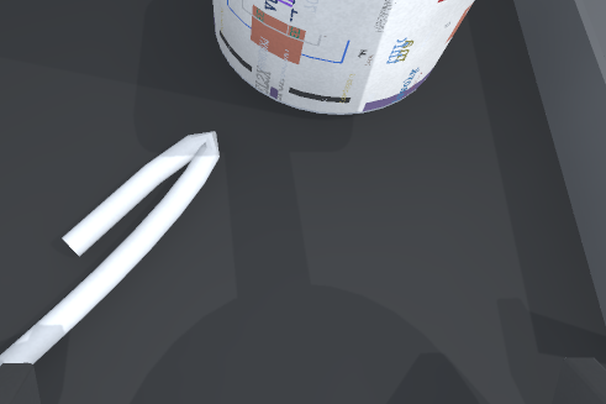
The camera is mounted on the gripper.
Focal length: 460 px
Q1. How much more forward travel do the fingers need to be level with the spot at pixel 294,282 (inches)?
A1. 1.1 inches forward.

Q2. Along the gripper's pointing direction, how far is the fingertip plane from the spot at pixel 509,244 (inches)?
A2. 1.5 inches forward.

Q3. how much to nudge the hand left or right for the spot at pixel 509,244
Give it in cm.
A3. Maybe 6.0 centimetres to the right.

